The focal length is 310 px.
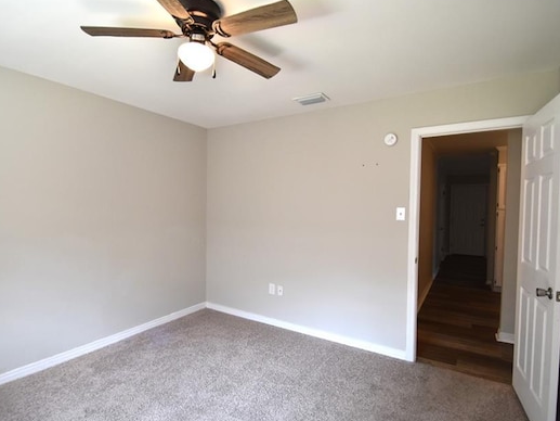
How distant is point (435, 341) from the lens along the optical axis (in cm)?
312

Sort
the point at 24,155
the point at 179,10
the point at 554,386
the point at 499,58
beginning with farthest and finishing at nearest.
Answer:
the point at 24,155
the point at 499,58
the point at 554,386
the point at 179,10

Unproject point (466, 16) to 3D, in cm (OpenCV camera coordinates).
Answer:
(98, -102, 159)

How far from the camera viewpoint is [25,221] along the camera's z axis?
2.46 m

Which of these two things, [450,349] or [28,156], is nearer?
[28,156]

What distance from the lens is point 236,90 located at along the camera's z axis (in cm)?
270

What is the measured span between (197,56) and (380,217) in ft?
6.83

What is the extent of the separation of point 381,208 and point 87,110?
285cm

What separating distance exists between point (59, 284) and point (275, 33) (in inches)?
105

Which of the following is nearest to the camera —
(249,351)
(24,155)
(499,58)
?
(499,58)

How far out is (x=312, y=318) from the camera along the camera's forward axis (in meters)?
3.29

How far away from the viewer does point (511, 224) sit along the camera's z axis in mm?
3168

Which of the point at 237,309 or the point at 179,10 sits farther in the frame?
the point at 237,309

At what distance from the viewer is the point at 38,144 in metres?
2.52

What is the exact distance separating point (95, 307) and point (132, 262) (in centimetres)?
52

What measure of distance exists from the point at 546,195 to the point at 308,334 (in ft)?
7.96

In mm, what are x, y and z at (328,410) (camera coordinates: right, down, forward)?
(332, 1355, 2081)

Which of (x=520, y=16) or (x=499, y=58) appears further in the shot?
(x=499, y=58)

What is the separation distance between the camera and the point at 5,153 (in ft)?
7.72

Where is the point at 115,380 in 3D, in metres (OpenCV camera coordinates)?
(-1.28, 1.32, 2.42)

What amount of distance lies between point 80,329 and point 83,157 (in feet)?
5.11

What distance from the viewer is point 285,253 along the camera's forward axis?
11.4ft

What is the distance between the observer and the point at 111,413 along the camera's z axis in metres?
2.04
